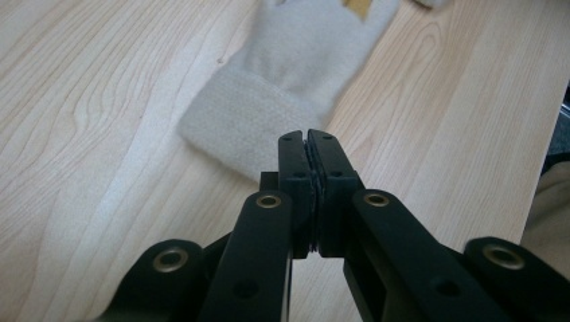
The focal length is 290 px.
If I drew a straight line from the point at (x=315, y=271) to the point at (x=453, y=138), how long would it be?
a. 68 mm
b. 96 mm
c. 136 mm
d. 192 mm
c
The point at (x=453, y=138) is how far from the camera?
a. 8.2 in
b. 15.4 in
a
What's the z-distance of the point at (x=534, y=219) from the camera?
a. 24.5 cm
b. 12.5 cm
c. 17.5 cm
a
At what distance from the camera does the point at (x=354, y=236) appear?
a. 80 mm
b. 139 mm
a
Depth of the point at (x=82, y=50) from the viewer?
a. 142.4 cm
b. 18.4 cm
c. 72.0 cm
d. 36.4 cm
b
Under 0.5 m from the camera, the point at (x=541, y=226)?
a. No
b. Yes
b
